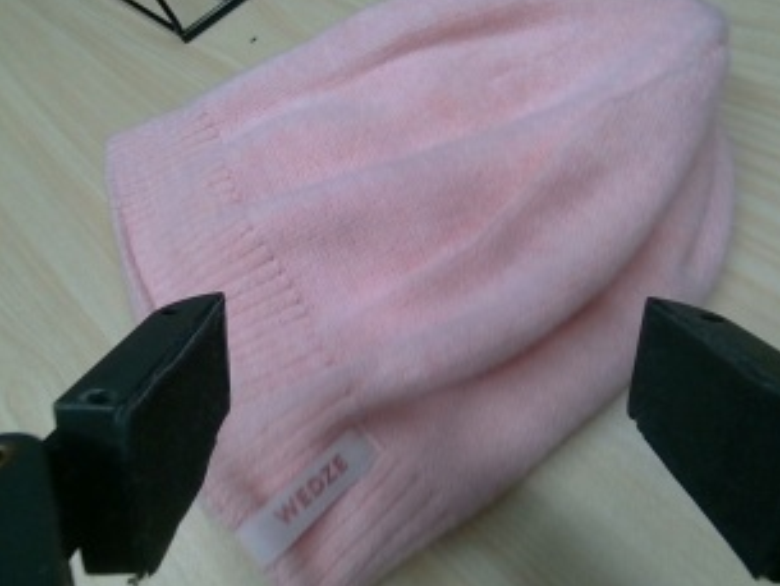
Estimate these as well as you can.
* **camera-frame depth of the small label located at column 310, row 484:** 0.129 m
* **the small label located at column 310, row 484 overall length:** 0.036 m
